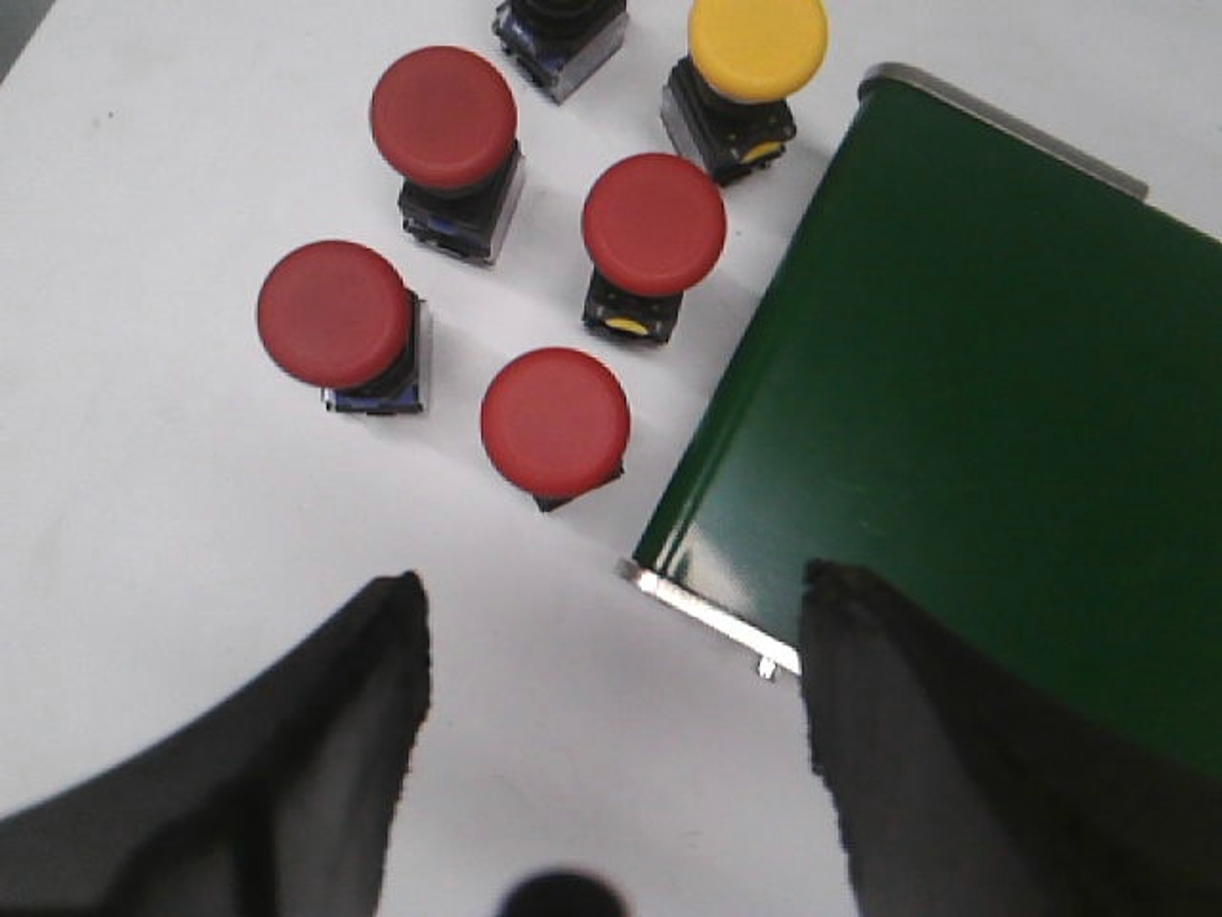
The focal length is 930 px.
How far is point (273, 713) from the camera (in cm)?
8.4
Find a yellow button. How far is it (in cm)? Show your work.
Location: (757, 48)
Opposite edges: (690, 51), (825, 51)
Size in the image = 825 - 690 = 135 px
True size ~ 3.7 cm
Distance from the camera = focal length * true size / size in the image = 930 * 3.7 / 135 = 25.5 cm
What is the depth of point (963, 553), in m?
0.24
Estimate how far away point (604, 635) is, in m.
0.30
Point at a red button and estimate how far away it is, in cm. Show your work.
Location: (655, 211)
Opposite edges: (653, 153), (653, 295)
Size in the image = 295 - 153 = 142 px
True size ~ 3.7 cm
Distance from the camera = focal length * true size / size in the image = 930 * 3.7 / 142 = 24.2 cm
